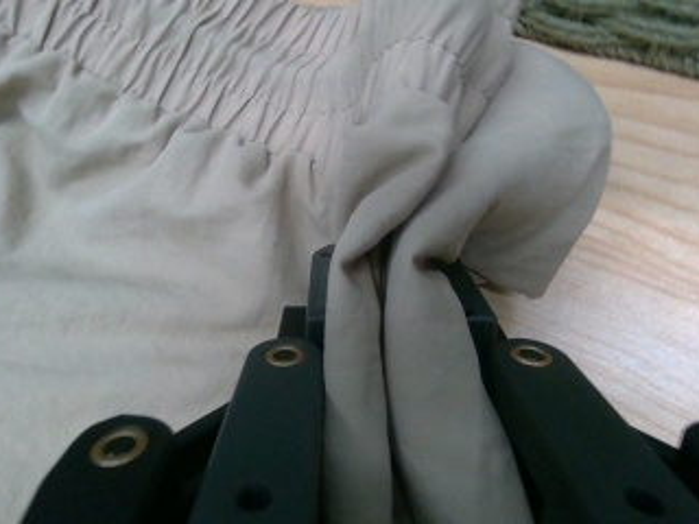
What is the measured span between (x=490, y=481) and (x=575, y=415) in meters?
0.014

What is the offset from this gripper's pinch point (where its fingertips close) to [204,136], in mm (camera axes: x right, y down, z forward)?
(-45, -44, 18)

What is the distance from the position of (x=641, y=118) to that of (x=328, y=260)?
0.392 feet

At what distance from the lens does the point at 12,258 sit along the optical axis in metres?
0.128

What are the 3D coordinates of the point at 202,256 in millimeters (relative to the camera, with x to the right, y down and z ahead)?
(-36, -1, 115)

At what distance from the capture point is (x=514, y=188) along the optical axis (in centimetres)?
8.7

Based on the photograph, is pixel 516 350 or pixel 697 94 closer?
pixel 516 350

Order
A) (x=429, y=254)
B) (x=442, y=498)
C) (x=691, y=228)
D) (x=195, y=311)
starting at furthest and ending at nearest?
1. (x=691, y=228)
2. (x=195, y=311)
3. (x=429, y=254)
4. (x=442, y=498)

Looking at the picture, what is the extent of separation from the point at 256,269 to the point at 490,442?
6.3cm

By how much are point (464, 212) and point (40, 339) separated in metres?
0.109

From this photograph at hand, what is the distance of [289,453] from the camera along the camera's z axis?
5.4 cm

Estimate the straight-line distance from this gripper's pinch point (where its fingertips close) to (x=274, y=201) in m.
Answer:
0.033

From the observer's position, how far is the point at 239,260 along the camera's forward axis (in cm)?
11.0

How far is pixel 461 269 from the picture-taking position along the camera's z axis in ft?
0.291

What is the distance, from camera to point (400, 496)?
0.064 m

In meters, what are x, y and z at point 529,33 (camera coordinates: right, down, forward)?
(0.062, -0.079, 0.166)

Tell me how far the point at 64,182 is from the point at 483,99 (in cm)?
11.3

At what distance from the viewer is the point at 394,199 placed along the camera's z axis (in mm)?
86

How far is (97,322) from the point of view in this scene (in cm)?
11.9

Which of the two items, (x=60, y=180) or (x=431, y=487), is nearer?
(x=431, y=487)

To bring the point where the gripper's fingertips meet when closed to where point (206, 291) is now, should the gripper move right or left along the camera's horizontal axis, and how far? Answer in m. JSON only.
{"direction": "left", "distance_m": 0.039}

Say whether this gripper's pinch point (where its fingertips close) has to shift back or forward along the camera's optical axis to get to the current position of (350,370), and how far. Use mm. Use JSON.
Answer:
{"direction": "back", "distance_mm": 41}

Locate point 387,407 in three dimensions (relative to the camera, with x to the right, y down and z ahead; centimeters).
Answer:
(0.6, 2.2, 7.1)

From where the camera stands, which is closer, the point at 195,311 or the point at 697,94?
the point at 195,311

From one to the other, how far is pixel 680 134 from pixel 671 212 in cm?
2.9

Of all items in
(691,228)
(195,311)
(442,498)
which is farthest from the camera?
(691,228)

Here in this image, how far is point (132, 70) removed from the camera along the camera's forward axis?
133 mm
